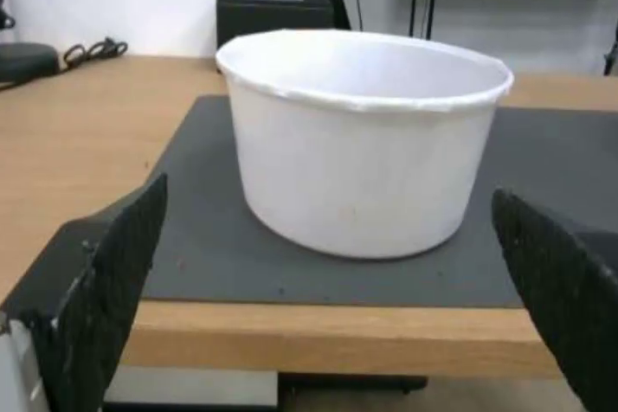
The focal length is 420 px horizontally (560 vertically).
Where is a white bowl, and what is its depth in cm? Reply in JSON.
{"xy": [361, 127], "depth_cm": 25.2}
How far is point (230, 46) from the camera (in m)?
0.36
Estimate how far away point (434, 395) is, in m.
1.27
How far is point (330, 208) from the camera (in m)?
0.28
